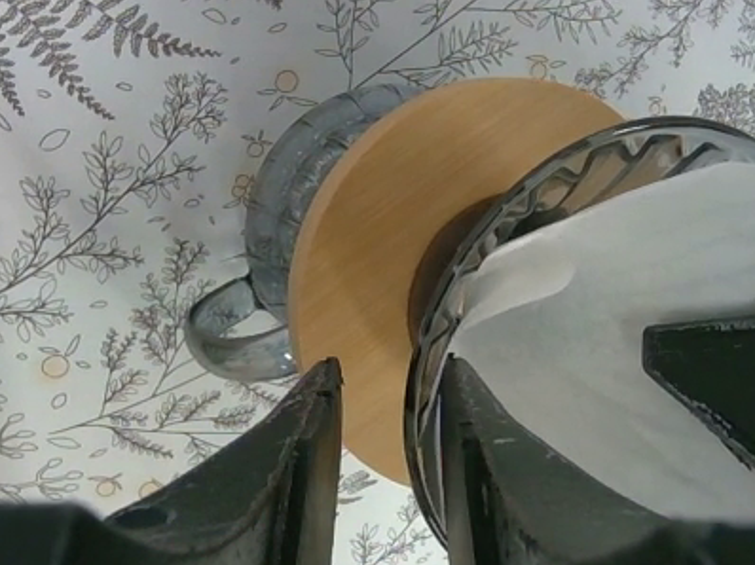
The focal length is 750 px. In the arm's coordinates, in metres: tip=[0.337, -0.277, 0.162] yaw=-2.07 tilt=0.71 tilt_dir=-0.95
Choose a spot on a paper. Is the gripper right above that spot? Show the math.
Paper: at (721, 241)
Going straight down, the gripper lands at: (328, 322)
Offset right in the picture: about 0.078 m
Offset up in the picture: about 0.023 m
Picture right, in the arm's axes = (cos(yaw), sin(yaw)) = (cos(-2.07), sin(-2.07)) = (-0.479, -0.878)
Picture up, in the arm's axes = (-sin(yaw), cos(yaw)) = (0.878, -0.479)
Move = offset right * picture right + offset up * picture up = 0.078 * (-0.479, -0.878) + 0.023 * (0.878, -0.479) = (-0.017, -0.080) m
New position = tip + move = (0.337, -0.277) + (-0.017, -0.080) = (0.320, -0.357) m
Distance to move = sqrt((-0.017)^2 + (-0.080)^2) = 0.082 m
Lined up (within 0.02 m)? 0.082 >= 0.02, so no
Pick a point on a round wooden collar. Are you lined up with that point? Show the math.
Round wooden collar: at (465, 139)
Going straight down, the gripper lands at: (328, 322)
Offset right in the picture: about 0.037 m
Offset up in the picture: about 0.045 m
Picture right, in the arm's axes = (cos(yaw), sin(yaw)) = (cos(-2.07), sin(-2.07)) = (-0.479, -0.878)
Picture up, in the arm's axes = (-sin(yaw), cos(yaw)) = (0.878, -0.479)
Move = offset right * picture right + offset up * picture up = 0.037 * (-0.479, -0.878) + 0.045 * (0.878, -0.479) = (0.022, -0.054) m
New position = tip + move = (0.337, -0.277) + (0.022, -0.054) = (0.359, -0.331) m
Distance to move = sqrt(0.022^2 + (-0.054)^2) = 0.058 m
Lined up (within 0.02 m)? 0.058 >= 0.02, so no
